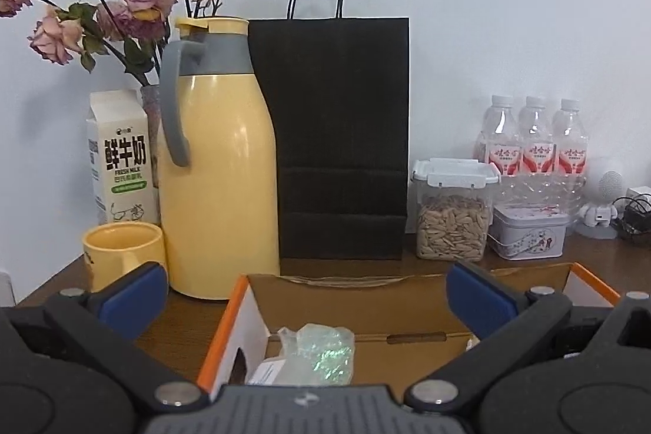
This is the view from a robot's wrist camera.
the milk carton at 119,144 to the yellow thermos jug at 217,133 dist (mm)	178
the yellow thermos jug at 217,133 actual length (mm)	308
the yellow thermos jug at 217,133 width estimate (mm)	132
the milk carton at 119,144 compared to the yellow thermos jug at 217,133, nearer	yellow thermos jug
